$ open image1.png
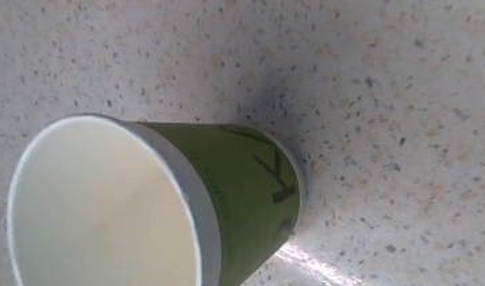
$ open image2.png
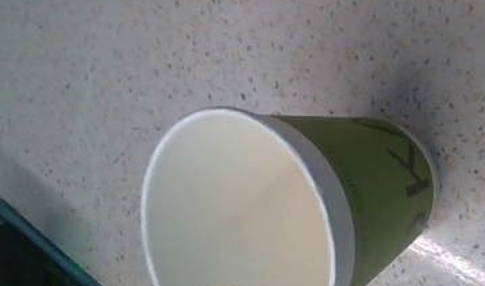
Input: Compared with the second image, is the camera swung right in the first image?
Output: yes
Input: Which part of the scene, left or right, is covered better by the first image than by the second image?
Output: right
